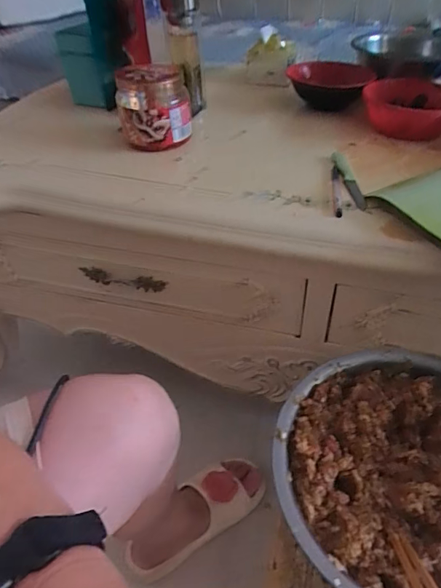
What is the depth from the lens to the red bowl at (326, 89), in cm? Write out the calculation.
Opposite edges: (286, 73), (376, 77)
Real span across the view ~ 17.8 cm
Apparent span = sqrt((376 - 286)**2 + (77 - 73)**2) = 90 px
Focal length ~ 410 px
Distance = focal length * real span / apparent span = 410 * 17.8 / 90 = 81.1 cm
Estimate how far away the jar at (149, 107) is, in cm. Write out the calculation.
Opposite edges: (153, 63), (153, 151)
Real span across the view ~ 13.6 cm
Apparent span = 151 - 63 = 88 px
Distance = focal length * real span / apparent span = 410 * 13.6 / 88 = 63.4 cm
